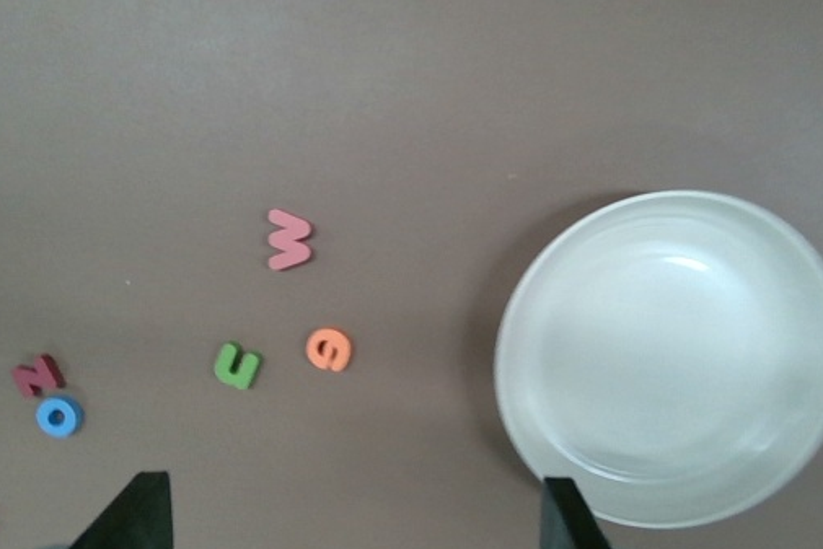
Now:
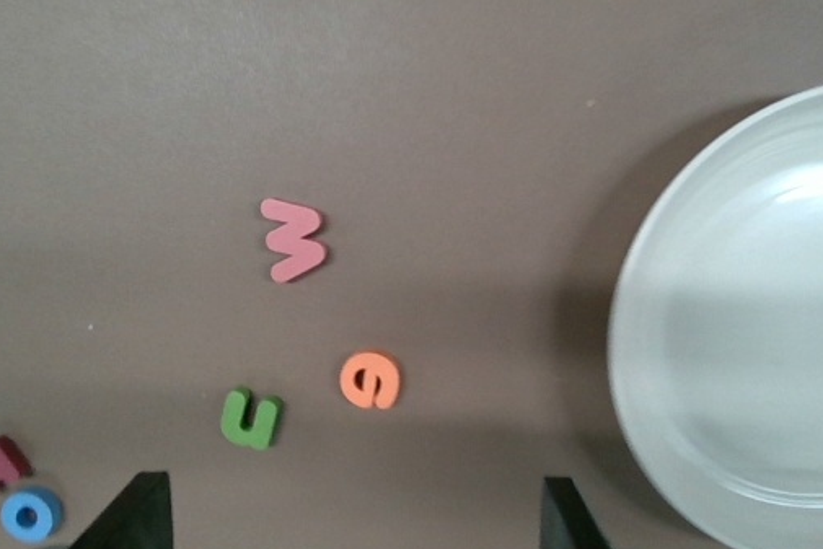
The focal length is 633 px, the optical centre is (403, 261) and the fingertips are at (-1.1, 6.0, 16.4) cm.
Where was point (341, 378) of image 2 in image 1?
[308, 345]
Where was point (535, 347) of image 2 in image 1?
[449, 343]
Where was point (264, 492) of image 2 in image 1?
[239, 422]
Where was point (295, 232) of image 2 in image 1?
[291, 235]
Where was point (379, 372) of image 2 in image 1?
[336, 344]
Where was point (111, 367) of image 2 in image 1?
[138, 314]
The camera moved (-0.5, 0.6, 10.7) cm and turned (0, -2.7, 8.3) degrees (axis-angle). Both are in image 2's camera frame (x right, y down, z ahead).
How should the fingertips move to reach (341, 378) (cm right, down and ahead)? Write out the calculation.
Match in image 1: (308, 345)
Lens distortion: small
Without the rotation = (308, 345) rotated by (0, 2.7, -8.3) degrees = (351, 355)
Shift in y = 355 - 378 = -23 px
Pixels from centre = 355 - 261 = 94 px
Depth = (focal length * move down - pixels from centre * move ahead) / shift = (633 * 0.6 - 94 * 10.7) / (-23) = (379.8 - 1005.8) / (-23) = -626 / (-23) = 27.2 cm
Right of the camera = (x - centre x) * depth / focal length = (341 - 403) * 27.2 / 633 = -2.7 cm
Down from the camera = (y - centre y) * depth / focal length = (378 - 261) * 27.2 / 633 = 5.0 cm
From the fingertips = (right, down, depth) - fingertips = (-2.7, 5.0, 27.2) - (-1.1, 6.0, 16.4) = (-1.6, -1.0, 10.8) cm
Between the fingers? no
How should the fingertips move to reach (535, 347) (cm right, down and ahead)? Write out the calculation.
Match in image 1: (449, 343)
Lens distortion: small
Without the rotation = (449, 343) rotated by (0, 2.7, -8.3) degrees = (490, 334)
Shift in x = 490 - 535 = -45 px
Pixels from centre = 490 - 403 = 87 px
Depth = (focal length * move right - pixels from centre * move ahead) / shift = (633 * (-0.5) - 87 * 10.7) / (-45) = (-316.5 - 930.9) / (-45) = -1247.4 / (-45) = 27.7 cm
Right of the camera = (x - centre x) * depth / focal length = (535 - 403) * 27.7 / 633 = 5.8 cm
Down from the camera = (y - centre y) * depth / focal length = (347 - 261) * 27.7 / 633 = 3.8 cm
From the fingertips = (right, down, depth) - fingertips = (5.8, 3.8, 27.7) - (-1.1, 6.0, 16.4) = (6.9, -2.2, 11.3) cm
Between the fingers? no
